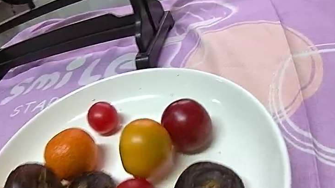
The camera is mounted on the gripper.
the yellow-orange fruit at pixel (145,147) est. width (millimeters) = 39
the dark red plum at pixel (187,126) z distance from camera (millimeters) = 201
